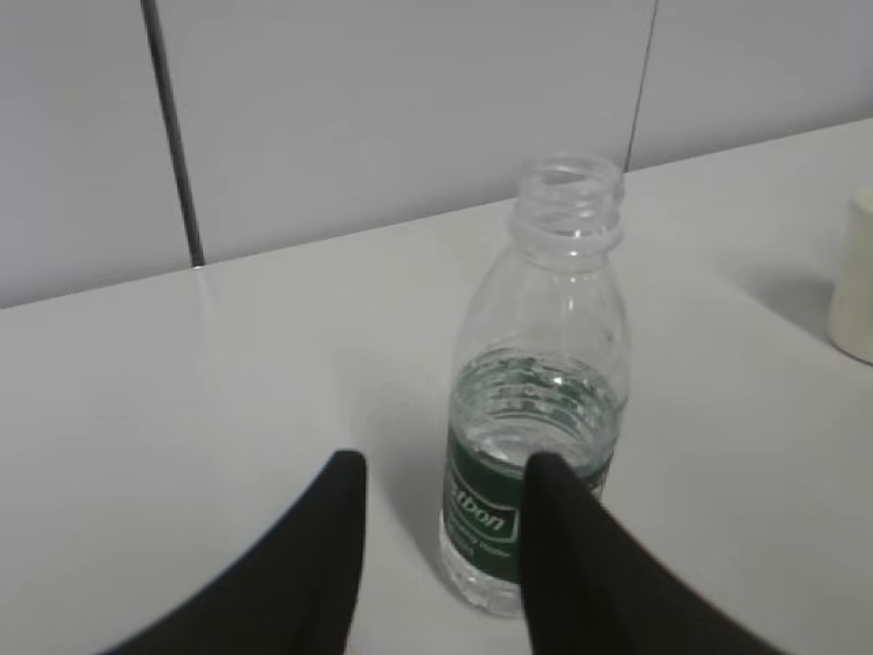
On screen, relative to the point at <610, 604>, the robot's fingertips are higher.
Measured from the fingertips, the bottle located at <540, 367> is 9 centimeters away.
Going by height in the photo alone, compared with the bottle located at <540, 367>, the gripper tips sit lower.
